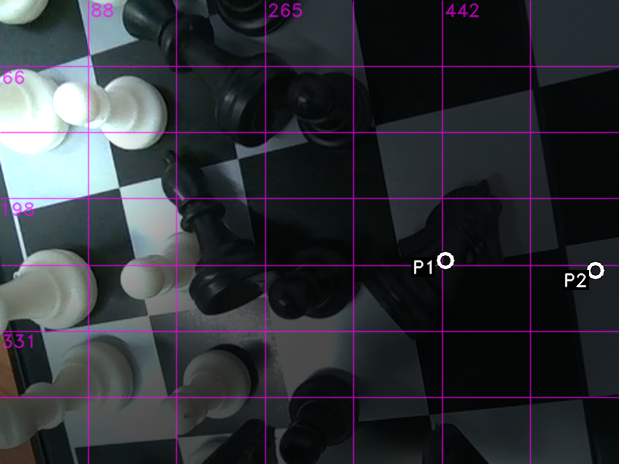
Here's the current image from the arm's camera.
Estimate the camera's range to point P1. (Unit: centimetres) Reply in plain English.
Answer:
From the lens, point P1 is about 9.7 centimetres away.
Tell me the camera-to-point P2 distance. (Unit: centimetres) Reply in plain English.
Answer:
Point P2 is at a depth of 9.9 centimetres.
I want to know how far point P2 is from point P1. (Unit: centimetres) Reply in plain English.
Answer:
distance from point P2 to point P1 is roughly 3.1 centimetres
